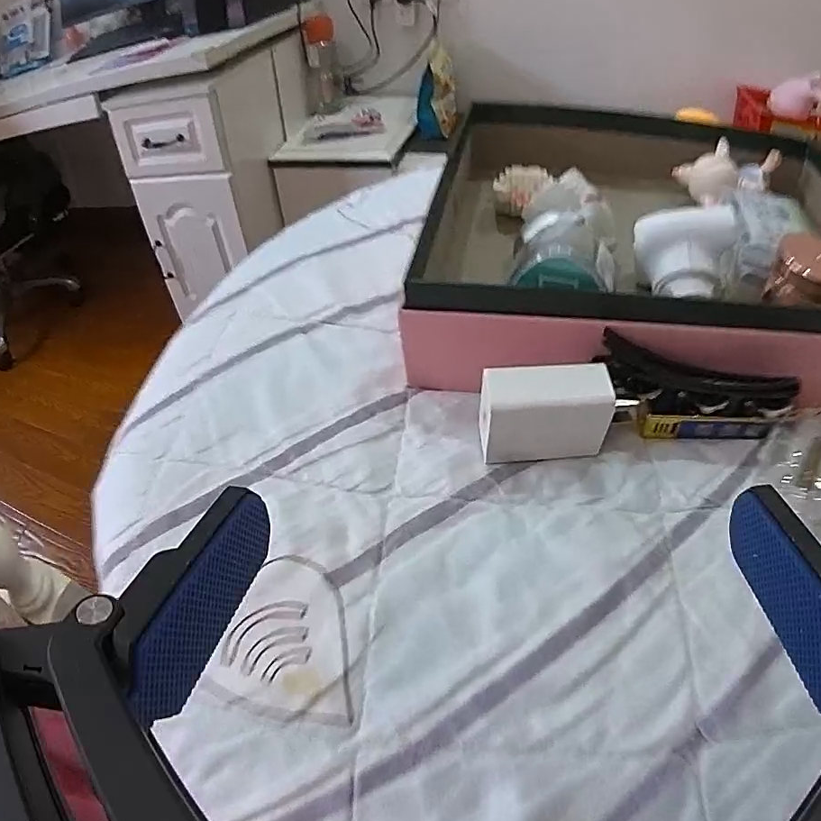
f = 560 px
[request] Where in the image do you see a black hair clip, and how far from the camera (in millimeters)?
[reply] (698, 373), 225 millimetres
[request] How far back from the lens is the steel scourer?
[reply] I don't see any steel scourer in this image.
[request] the white charger, width
[reply] 52 millimetres
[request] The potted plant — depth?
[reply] I don't see the potted plant anywhere in the frame.
